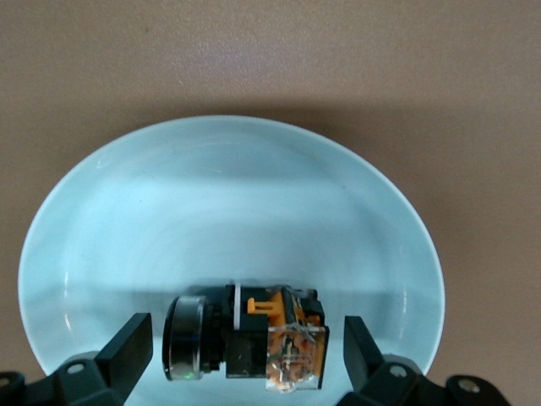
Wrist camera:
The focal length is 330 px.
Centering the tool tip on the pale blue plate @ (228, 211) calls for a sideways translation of 0.9 centimetres left.
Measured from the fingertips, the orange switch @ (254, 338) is 3.4 centimetres away.
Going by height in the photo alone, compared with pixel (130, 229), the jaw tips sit lower.
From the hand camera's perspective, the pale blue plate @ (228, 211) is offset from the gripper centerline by 5.8 centimetres up.
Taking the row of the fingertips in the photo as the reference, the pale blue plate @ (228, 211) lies above it.
